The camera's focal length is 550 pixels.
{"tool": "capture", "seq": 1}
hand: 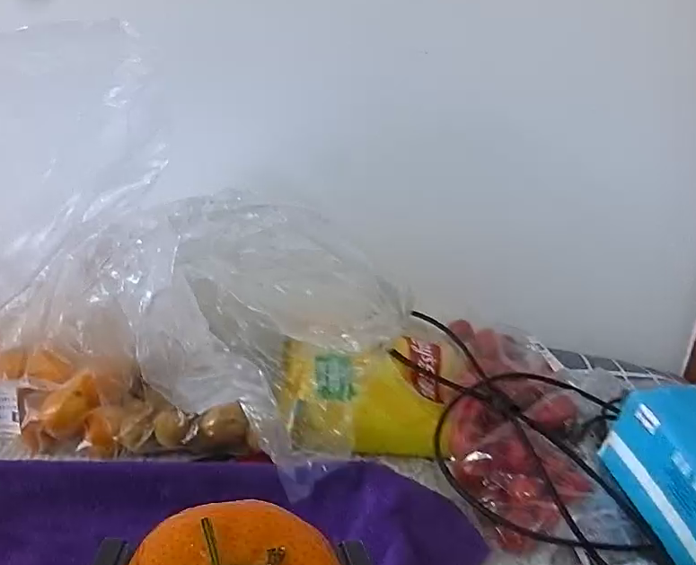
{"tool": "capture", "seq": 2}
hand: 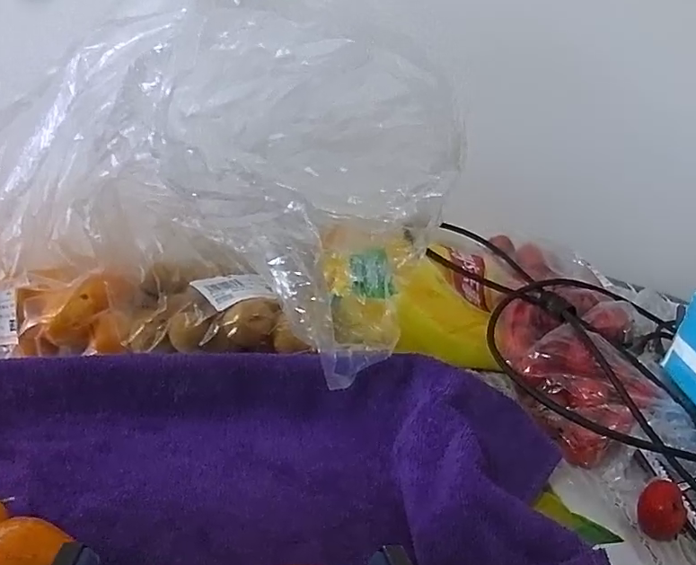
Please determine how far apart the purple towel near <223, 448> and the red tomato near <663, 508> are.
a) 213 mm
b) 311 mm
a

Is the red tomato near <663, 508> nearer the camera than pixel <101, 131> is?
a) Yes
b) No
a

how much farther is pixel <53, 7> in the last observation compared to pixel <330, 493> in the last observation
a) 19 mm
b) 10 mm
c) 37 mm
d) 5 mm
c

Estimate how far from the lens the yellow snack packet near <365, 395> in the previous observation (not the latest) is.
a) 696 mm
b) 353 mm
b

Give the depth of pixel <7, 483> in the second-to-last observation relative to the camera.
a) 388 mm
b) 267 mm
b

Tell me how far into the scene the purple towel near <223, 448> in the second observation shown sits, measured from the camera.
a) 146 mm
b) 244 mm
b

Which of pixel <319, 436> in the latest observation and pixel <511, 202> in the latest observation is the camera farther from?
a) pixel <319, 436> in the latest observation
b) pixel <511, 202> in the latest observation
b

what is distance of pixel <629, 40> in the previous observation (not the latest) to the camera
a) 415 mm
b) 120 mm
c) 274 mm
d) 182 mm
a

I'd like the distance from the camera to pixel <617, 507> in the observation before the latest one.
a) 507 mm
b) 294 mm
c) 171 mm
b

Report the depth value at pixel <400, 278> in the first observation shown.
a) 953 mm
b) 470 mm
b

